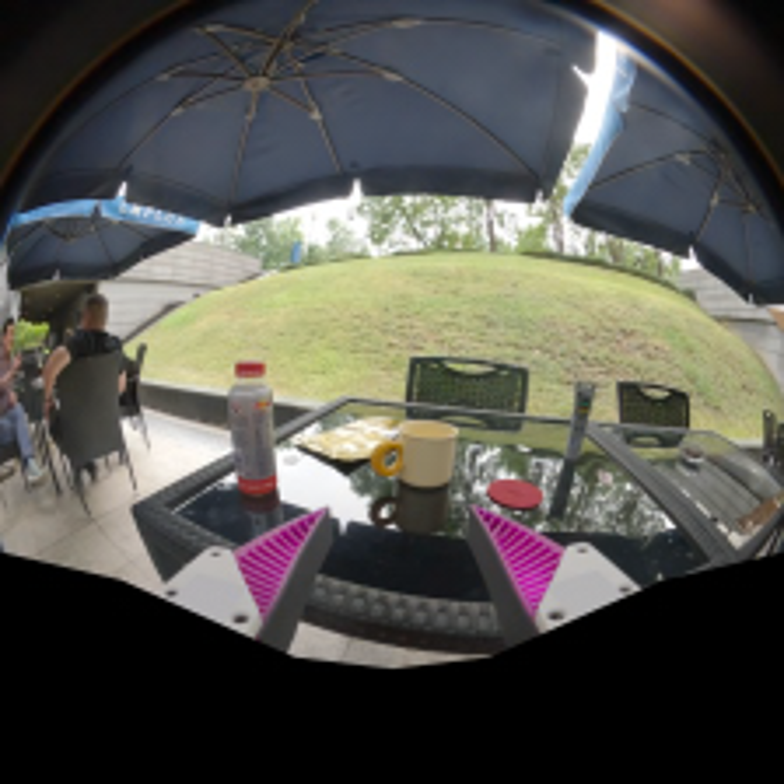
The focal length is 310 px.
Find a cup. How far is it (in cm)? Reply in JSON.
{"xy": [421, 449], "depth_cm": 41.5}
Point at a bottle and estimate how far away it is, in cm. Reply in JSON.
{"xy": [250, 421], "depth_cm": 34.5}
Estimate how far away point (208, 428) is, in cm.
261.0
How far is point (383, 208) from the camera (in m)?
4.73
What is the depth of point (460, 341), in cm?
360.6
